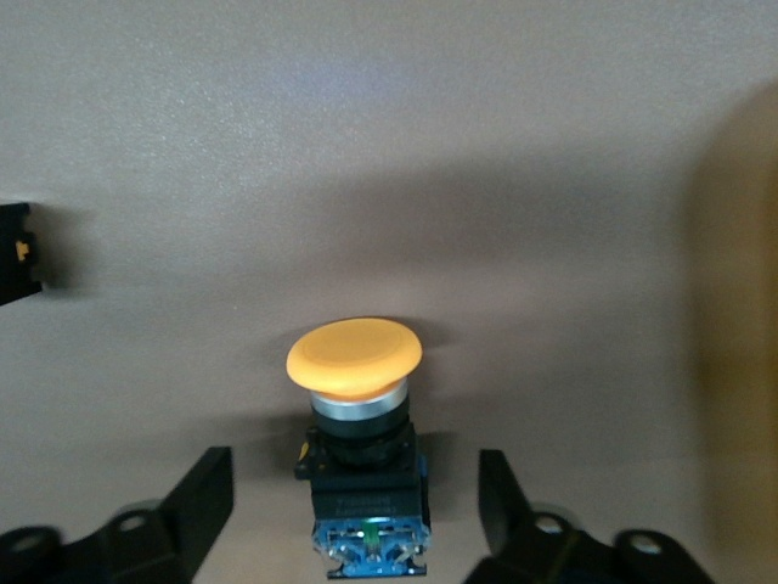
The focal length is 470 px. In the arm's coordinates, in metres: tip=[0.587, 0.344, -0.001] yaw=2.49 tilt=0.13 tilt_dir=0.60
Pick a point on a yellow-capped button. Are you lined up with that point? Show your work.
Yellow-capped button: pixel (356, 456)
Going straight down, the gripper lands at: (361, 465)
Offset right in the picture ≈ 0.003 m
Offset up in the picture ≈ 0.020 m
Picture right, in the arm's axes = (cos(yaw), sin(yaw)) = (cos(2.49), sin(2.49)) = (-0.795, 0.606)
Picture up, in the arm's axes = (-sin(yaw), cos(yaw)) = (-0.606, -0.795)
Move = offset right × picture right + offset up × picture up = 0.003 × (-0.795, 0.606) + 0.020 × (-0.606, -0.795) = (-0.015, -0.014) m
Goal = tip + move = (0.587, 0.344) + (-0.015, -0.014) = (0.572, 0.330) m
Length of the move = √((-0.015)² + (-0.014)²) = 0.021 m
Lined up (within 0.02 m)? 0.021 ≥ 0.02, so no
